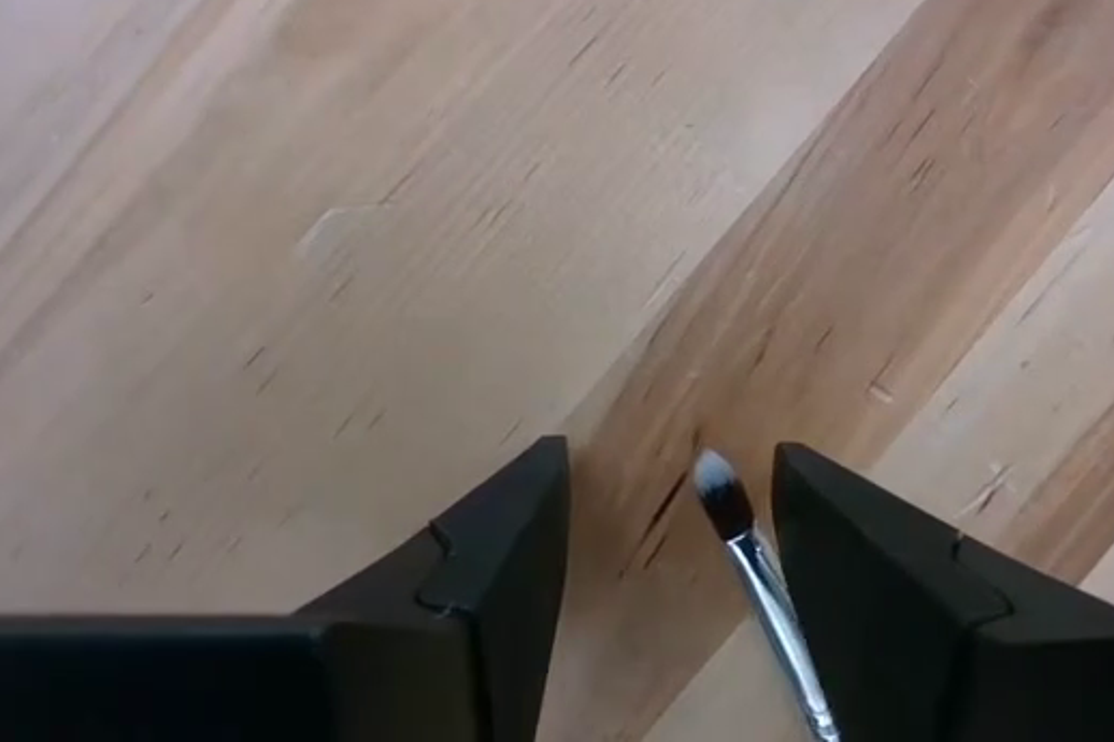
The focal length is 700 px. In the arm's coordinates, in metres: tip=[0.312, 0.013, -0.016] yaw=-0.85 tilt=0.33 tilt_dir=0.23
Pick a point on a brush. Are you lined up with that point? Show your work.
Brush: pixel (721, 493)
Where the gripper would land: (669, 482)
Error right in the image ≈ 0.003 m
Error up in the image ≈ 0.003 m
Image right, in the arm's axes = (cos(yaw), sin(yaw)) = (cos(-0.85), sin(-0.85)) = (0.660, -0.751)
Image up, in the arm's axes = (-sin(yaw), cos(yaw)) = (0.751, 0.660)
Move = error right × image right + error up × image up = 0.003 × (0.660, -0.751) + 0.003 × (0.751, 0.660) = (0.004, 0.000) m
Target = tip + move = (0.312, 0.013) + (0.004, 0.000) = (0.316, 0.013) m
Length of the move = √(0.004² + 0.000²) = 0.004 m
Lined up (within 0.02 m)? 0.004 < 0.02, so yes
